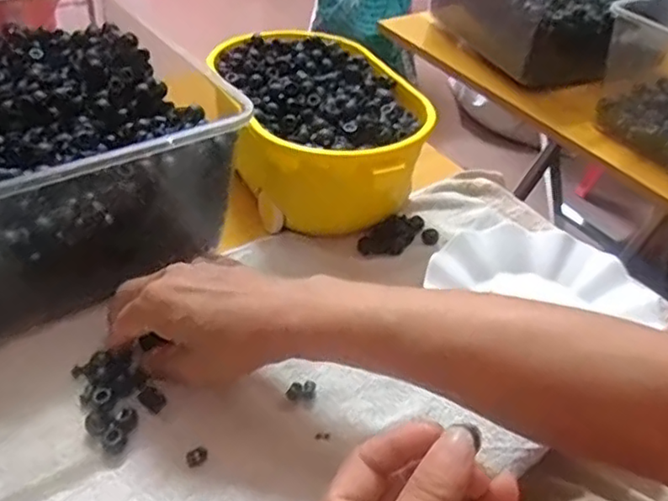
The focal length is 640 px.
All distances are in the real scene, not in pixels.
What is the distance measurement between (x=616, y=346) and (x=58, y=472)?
0.329 metres

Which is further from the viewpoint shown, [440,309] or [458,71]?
[458,71]

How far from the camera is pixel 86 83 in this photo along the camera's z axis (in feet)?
1.787

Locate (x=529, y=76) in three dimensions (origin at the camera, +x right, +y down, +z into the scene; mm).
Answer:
(262, -234, 857)

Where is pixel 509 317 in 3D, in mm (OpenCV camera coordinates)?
(96, 36, 348)

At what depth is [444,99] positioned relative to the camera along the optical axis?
1720 millimetres

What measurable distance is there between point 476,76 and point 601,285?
1.413 ft

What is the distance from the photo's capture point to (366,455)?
306mm

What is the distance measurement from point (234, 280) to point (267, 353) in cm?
5.1

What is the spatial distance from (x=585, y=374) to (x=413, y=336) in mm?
90

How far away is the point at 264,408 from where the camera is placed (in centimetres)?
43.4

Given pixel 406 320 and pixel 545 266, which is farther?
pixel 545 266

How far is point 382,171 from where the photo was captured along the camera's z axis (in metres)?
0.498

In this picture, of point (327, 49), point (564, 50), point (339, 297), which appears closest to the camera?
point (339, 297)

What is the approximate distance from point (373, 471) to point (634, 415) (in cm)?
13.3

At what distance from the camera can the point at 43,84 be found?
21.22 inches

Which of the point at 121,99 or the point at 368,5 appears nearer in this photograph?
the point at 121,99

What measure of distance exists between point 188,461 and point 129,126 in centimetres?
28.4

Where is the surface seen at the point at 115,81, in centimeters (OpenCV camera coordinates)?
(-18.8, -14.6, 54.8)

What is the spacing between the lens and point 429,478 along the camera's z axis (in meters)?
0.273

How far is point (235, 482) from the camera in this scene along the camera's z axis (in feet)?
1.287

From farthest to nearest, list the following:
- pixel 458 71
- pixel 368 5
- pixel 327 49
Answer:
pixel 368 5
pixel 458 71
pixel 327 49

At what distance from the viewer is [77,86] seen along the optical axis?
1.779 ft
